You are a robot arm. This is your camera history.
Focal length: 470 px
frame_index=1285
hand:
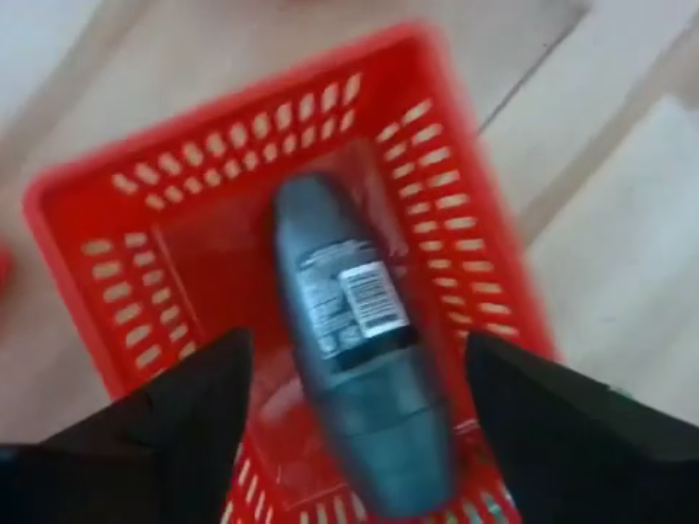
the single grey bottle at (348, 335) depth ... 158 mm
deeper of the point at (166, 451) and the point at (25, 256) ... the point at (25, 256)
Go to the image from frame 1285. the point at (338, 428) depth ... 161 mm
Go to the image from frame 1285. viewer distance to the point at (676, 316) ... 230 mm
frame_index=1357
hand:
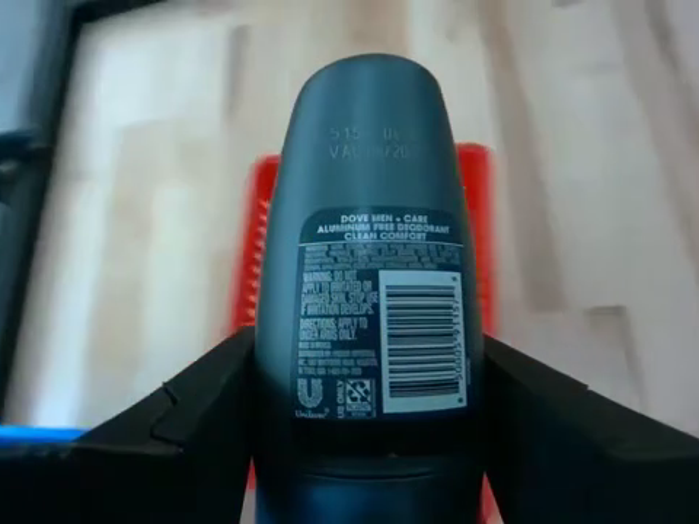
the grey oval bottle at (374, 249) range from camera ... 89 mm
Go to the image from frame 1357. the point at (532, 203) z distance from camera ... 287 mm
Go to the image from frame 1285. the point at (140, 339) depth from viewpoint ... 136 mm
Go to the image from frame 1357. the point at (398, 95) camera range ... 101 mm
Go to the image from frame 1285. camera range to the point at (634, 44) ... 220 mm
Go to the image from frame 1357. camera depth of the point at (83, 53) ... 417 mm
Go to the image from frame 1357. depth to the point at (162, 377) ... 292 mm
